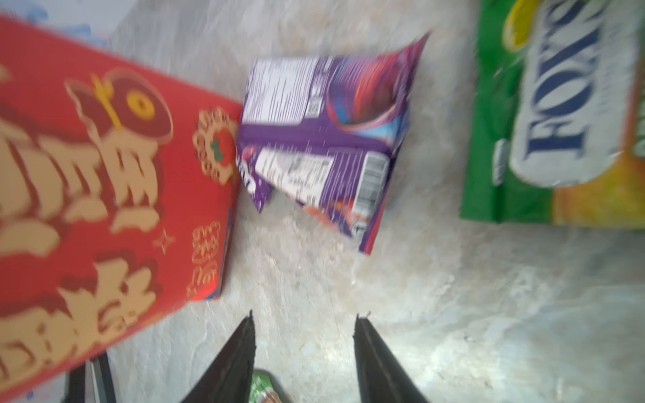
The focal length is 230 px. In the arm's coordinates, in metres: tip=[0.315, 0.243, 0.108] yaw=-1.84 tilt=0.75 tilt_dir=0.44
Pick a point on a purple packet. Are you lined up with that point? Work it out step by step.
Purple packet: at (324, 139)
Where the gripper would land if it went straight down: (366, 279)
Error right in the image ≈ -0.017 m
Error up in the image ≈ 0.096 m
Image right, in the arm's axes = (cos(yaw), sin(yaw)) = (cos(-1.84), sin(-1.84)) = (-0.266, -0.964)
Image up, in the arm's axes = (-sin(yaw), cos(yaw)) = (0.964, -0.266)
Move = error right × image right + error up × image up = -0.017 × (-0.266, -0.964) + 0.096 × (0.964, -0.266) = (0.097, -0.009) m
Target = tip + move = (0.315, 0.243) + (0.097, -0.009) = (0.412, 0.234) m
Length of the move = √(0.097² + (-0.009)²) = 0.097 m
Lined up (within 0.02 m)? 0.097 ≥ 0.02, so no
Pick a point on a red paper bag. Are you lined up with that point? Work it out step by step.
Red paper bag: at (104, 175)
Where the gripper would land if it went straight down: (366, 279)
Error right in the image ≈ -0.098 m
Error up in the image ≈ 0.066 m
Image right, in the arm's axes = (cos(yaw), sin(yaw)) = (cos(-1.84), sin(-1.84)) = (-0.266, -0.964)
Image up, in the arm's axes = (-sin(yaw), cos(yaw)) = (0.964, -0.266)
Move = error right × image right + error up × image up = -0.098 × (-0.266, -0.964) + 0.066 × (0.964, -0.266) = (0.090, 0.077) m
Target = tip + move = (0.315, 0.243) + (0.090, 0.077) = (0.405, 0.320) m
Length of the move = √(0.090² + 0.077²) = 0.118 m
Lined up (within 0.02 m)? 0.118 ≥ 0.02, so no
